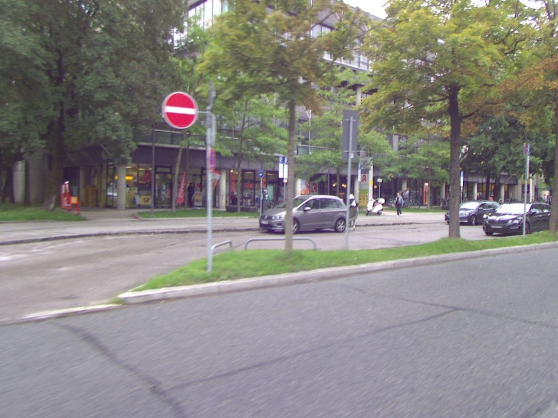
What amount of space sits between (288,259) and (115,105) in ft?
38.5

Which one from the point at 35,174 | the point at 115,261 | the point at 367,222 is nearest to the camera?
the point at 115,261

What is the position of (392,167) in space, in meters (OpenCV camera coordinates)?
(9.70, -3.43, 40.10)

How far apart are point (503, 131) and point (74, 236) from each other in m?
37.4

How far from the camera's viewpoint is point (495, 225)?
1982cm

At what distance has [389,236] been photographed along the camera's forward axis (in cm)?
1972

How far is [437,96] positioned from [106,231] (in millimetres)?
12204

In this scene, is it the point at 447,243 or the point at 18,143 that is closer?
the point at 447,243

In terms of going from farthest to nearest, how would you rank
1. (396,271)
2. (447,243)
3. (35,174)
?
(35,174), (447,243), (396,271)

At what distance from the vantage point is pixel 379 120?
13.5 m

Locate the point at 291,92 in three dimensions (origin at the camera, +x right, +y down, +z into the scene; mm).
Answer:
(256, -2249, 9462)

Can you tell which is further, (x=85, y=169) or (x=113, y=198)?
(x=85, y=169)

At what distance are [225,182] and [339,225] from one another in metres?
17.4

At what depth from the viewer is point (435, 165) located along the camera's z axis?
38.5 meters

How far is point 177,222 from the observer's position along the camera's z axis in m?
21.6

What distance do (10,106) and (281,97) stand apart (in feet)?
37.5

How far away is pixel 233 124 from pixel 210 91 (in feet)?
70.2

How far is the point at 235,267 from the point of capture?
877 cm

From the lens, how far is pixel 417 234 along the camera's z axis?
20.6 m

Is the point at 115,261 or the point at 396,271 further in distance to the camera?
the point at 115,261

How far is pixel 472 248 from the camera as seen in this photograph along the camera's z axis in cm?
1328

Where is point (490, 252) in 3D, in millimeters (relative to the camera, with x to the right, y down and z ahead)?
(5998, 1190, 13274)

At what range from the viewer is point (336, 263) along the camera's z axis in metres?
10.0
